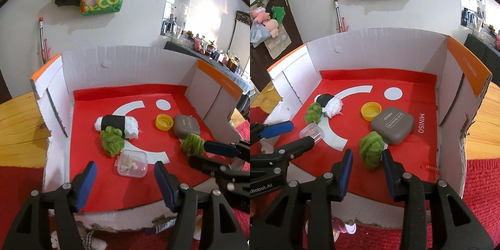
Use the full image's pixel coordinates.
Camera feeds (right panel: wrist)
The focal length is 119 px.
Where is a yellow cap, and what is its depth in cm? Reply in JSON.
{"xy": [371, 111], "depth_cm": 17.9}
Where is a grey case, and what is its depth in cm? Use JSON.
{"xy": [391, 125], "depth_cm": 14.2}
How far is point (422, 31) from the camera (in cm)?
12.2
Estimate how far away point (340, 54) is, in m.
0.202
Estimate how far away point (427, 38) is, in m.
0.127
